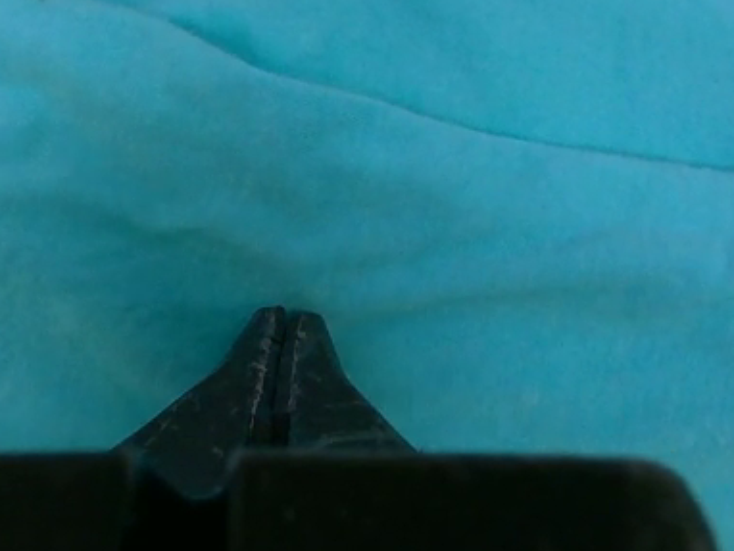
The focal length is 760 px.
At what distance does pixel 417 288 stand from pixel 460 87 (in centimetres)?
4.2

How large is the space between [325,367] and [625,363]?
0.069 m

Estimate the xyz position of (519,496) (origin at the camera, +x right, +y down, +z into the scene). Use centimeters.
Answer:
(0.7, 1.0, 3.5)

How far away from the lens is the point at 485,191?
149mm

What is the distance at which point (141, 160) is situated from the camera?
0.475 ft

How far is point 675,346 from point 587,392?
0.064 ft

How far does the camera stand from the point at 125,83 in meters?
0.143

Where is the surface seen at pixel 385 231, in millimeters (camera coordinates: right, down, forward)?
(3, -9, 148)

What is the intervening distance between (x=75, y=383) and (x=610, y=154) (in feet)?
0.378

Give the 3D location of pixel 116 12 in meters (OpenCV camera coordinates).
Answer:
(-0.050, -0.052, 0.144)

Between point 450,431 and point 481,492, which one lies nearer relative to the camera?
point 481,492

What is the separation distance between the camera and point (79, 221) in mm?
145

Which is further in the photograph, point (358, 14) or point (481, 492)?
point (358, 14)

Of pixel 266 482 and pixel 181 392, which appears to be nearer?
pixel 266 482

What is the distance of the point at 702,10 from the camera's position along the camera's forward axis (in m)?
0.156

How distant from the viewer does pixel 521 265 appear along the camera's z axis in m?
0.149

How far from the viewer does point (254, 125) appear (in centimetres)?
14.6

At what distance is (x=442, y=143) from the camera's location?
0.149 m

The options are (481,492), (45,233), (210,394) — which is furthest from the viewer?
(45,233)

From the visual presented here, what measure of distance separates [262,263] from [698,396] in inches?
3.47

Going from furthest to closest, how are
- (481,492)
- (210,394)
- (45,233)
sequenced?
(45,233)
(210,394)
(481,492)

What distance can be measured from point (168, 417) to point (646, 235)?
0.328ft

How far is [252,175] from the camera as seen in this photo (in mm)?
147
